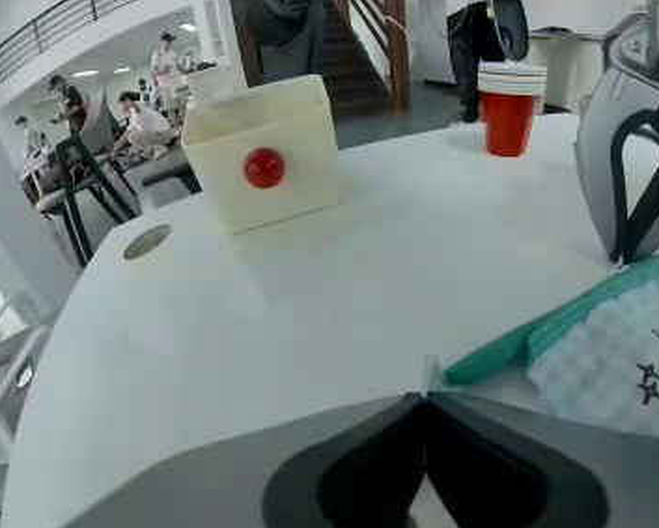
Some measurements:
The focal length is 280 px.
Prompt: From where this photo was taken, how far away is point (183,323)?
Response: 7.2 inches

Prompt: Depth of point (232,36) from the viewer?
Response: 79.0 inches

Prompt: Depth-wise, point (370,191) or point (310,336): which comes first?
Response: Point (310,336)

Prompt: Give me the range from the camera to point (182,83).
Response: 110.3 inches

